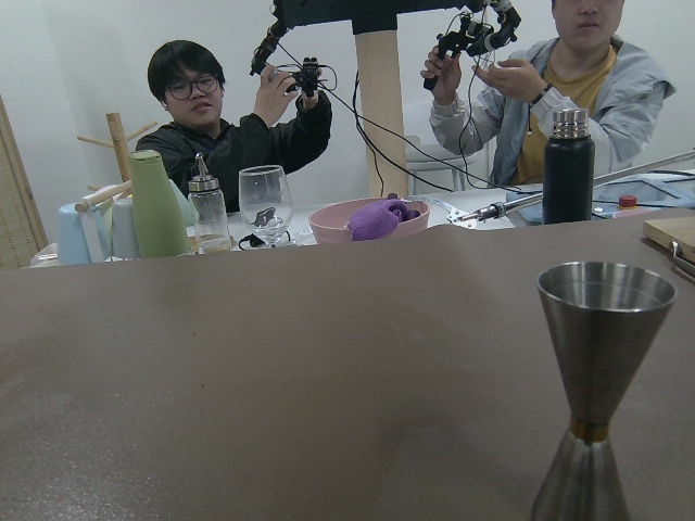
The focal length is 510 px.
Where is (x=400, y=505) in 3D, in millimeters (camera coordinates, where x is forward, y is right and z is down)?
(247, 25, 118)

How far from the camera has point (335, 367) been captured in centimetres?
37.3

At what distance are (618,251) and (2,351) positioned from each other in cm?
60.9

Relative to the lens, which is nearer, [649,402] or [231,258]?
[649,402]

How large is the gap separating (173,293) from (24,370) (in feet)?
0.531

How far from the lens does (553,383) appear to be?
32.7 centimetres

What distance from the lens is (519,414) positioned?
301 mm

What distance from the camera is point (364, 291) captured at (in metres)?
0.500

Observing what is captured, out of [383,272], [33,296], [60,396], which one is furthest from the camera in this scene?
[33,296]

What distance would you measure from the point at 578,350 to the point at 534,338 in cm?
20.6

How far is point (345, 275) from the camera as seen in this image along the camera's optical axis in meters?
0.546

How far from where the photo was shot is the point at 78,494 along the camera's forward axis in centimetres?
27.7

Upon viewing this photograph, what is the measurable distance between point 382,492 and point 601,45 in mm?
1367

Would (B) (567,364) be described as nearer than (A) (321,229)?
Yes

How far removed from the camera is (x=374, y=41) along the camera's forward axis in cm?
111.9

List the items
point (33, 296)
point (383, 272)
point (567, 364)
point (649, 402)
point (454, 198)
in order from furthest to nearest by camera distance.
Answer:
point (454, 198), point (33, 296), point (383, 272), point (649, 402), point (567, 364)

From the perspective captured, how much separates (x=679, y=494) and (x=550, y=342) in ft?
0.484

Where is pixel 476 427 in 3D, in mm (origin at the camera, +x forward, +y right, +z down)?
(295, 75, 96)

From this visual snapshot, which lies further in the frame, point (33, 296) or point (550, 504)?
point (33, 296)

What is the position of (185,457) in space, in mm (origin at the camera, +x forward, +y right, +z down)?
(296, -96, 114)

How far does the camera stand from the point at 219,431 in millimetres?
316

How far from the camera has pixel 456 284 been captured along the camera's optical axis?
1.605ft

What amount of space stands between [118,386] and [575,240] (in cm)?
48.5
